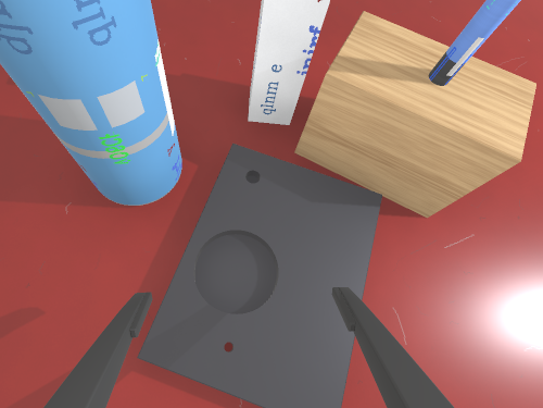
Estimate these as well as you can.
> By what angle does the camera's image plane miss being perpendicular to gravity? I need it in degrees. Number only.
27
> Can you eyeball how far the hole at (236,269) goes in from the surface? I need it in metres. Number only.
0.007
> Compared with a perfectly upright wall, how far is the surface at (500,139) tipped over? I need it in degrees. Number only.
90
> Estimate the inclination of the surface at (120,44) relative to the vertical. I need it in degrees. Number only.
0
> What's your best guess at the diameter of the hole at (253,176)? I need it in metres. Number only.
0.009
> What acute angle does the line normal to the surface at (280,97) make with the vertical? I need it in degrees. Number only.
90
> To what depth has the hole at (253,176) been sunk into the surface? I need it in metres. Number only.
0.006
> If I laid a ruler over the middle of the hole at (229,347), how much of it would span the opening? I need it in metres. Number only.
0.005
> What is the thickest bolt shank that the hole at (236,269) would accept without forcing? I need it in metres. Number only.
0.044
